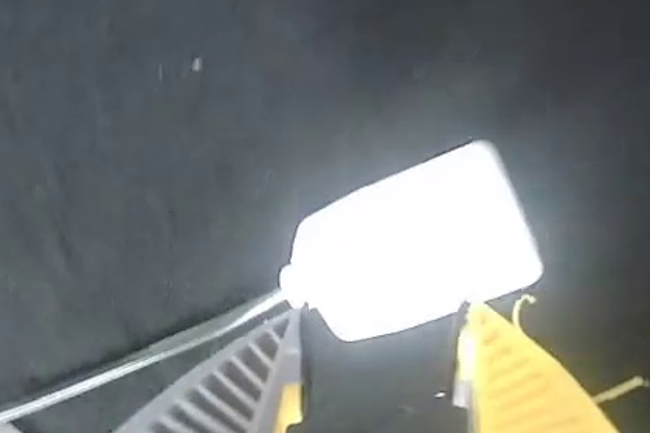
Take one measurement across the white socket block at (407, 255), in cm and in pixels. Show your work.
Actual span: about 3.2 cm
Edges: (378, 182), (433, 320)
Span in the image = sqrt((433 - 378)^2 + (320 - 182)^2) = 149 px
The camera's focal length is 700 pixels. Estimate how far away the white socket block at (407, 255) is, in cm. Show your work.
Depth = focal length * actual span / span in the image = 700 * 3.2 / 149 = 15.0 cm
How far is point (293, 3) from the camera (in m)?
0.143
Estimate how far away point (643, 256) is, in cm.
17.4
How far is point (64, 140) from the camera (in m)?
0.154
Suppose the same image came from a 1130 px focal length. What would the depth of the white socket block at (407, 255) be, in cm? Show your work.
Depth = focal length * actual span / span in the image = 1130 * 3.2 / 149 = 24.3 cm
